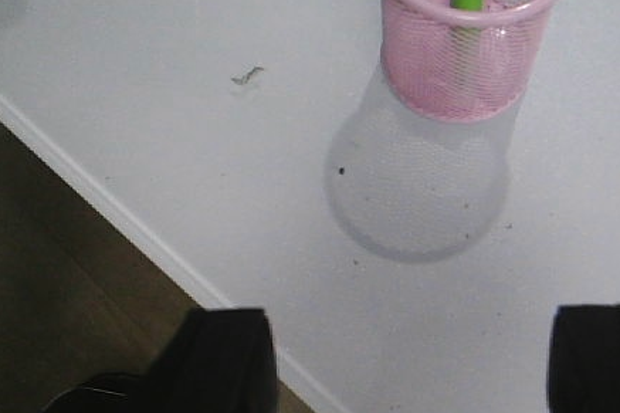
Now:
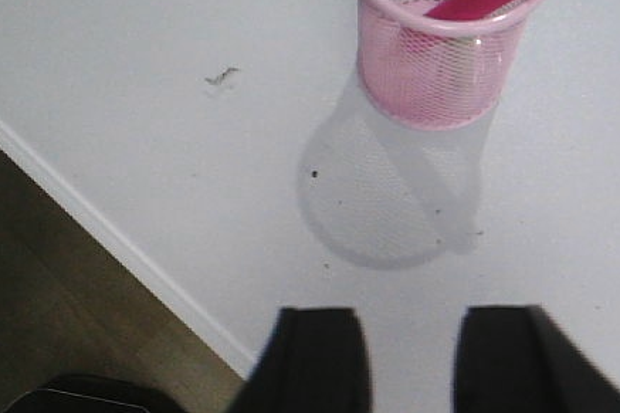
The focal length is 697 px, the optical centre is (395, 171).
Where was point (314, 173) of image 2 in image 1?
[341, 170]
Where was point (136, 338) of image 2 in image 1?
[171, 336]
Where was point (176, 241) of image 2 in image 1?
[207, 240]
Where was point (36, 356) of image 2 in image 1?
[73, 356]
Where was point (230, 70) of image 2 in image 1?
[256, 69]
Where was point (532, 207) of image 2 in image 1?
[562, 199]
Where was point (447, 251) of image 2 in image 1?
[476, 245]
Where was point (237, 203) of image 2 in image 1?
[266, 201]
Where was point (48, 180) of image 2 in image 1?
[81, 183]
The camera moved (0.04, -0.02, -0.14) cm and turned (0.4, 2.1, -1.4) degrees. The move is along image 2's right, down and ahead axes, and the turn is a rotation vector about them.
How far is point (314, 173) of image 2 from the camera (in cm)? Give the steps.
Same point in image 1: (341, 170)
Lens distortion: small
Without the rotation = (341, 170) rotated by (-0.4, -2.1, 1.4) degrees = (315, 173)
Shift in x = 315 - 314 = 1 px, too small to triangulate
Depth by eye ≈ 35.4 cm
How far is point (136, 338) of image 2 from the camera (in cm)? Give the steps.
Same point in image 1: (171, 336)
Lens distortion: small
Without the rotation = (171, 336) rotated by (-0.4, -2.1, 1.4) degrees = (138, 337)
Shift in x = 138 - 136 = 2 px, too small to triangulate
Depth by eye ≈ 103.7 cm
